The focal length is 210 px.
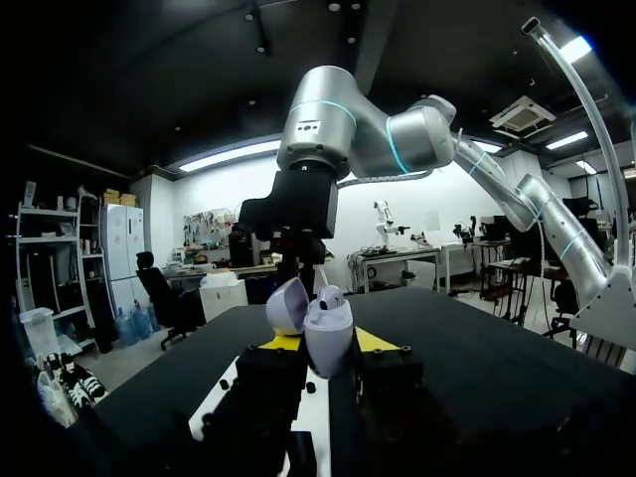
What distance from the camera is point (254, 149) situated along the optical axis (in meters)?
2.67

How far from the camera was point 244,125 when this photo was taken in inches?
104.13

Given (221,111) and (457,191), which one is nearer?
(221,111)

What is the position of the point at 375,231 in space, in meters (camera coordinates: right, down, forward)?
(0.621, -0.282, 3.024)

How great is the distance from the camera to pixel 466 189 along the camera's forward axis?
119.47 inches

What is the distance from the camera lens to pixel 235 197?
120.43 inches

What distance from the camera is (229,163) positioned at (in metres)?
3.06

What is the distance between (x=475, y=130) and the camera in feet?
8.99

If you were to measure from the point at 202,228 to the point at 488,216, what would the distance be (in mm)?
5039

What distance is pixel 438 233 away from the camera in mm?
2552

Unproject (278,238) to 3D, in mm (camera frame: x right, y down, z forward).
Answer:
(-56, -13, 212)

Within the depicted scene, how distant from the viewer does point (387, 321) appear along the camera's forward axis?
436mm

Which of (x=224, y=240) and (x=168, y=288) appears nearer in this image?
(x=168, y=288)

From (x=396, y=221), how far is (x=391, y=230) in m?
0.47

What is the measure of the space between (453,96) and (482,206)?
78.84 inches

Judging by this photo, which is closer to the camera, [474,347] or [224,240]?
[474,347]

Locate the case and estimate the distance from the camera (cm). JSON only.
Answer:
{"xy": [330, 334], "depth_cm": 8.9}

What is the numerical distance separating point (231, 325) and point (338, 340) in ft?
1.65
